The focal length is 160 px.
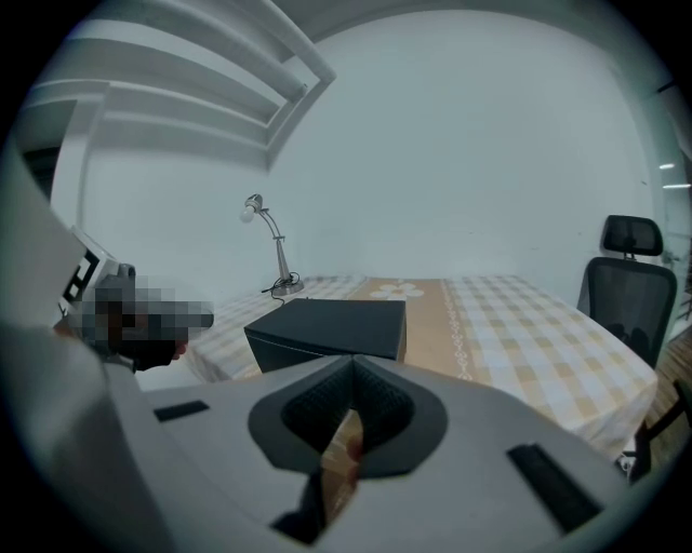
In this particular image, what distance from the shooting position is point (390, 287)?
23.07 inches

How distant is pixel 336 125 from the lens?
63.3cm

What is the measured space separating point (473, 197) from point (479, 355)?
1.921ft

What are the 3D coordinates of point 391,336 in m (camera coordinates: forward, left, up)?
(0.151, -0.041, -0.060)

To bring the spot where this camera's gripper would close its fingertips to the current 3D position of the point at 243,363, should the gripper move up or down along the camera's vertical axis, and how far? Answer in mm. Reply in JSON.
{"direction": "down", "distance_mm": 118}

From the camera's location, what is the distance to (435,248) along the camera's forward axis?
611 millimetres

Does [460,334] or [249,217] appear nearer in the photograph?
[460,334]

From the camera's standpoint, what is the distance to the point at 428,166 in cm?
53.9

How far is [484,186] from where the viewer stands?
471 millimetres

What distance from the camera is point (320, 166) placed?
72.1cm

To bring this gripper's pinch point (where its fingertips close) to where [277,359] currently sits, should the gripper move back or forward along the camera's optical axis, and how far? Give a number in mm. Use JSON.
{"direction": "forward", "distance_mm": 77}

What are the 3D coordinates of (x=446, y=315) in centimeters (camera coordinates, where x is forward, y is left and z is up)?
(34.0, -22.1, -9.5)

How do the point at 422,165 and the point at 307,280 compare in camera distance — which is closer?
the point at 422,165

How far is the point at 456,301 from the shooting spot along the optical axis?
1.298ft

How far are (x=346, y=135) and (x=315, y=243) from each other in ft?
1.845

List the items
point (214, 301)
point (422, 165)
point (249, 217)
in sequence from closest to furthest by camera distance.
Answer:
point (249, 217)
point (422, 165)
point (214, 301)

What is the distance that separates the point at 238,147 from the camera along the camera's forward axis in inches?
26.37

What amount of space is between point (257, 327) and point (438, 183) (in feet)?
2.381

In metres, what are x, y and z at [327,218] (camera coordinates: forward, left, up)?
(0.775, 0.116, 0.279)

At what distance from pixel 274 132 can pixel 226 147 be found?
333mm

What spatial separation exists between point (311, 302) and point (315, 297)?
1.089 ft

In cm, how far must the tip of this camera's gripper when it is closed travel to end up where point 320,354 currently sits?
5.7

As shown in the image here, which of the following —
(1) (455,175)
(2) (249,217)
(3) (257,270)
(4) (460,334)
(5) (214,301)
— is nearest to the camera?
(4) (460,334)

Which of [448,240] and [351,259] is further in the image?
[351,259]

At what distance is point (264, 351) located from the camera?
0.626ft

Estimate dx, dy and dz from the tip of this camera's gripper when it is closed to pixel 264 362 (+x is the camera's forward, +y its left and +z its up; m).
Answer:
(0.093, 0.116, -0.072)

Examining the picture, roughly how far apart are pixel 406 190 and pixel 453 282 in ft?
1.337
